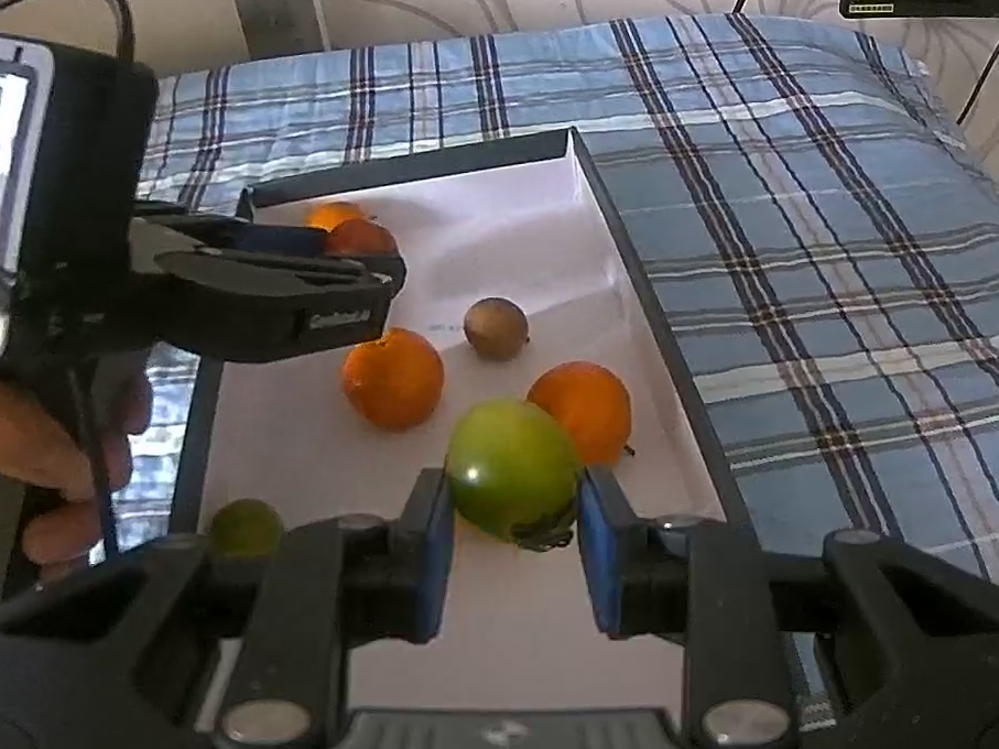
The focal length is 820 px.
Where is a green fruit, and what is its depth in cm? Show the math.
Position in the image: (510, 457)
Opposite edges: (505, 541), (517, 400)
Apparent size = sqrt((517 - 505)^2 + (541 - 400)^2) = 142 px
Actual size ≈ 2.6 cm
Distance = focal length * actual size / apparent size = 820 * 2.6 / 142 = 15.0 cm
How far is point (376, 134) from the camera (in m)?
0.524
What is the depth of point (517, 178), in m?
0.423
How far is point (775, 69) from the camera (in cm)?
52.4
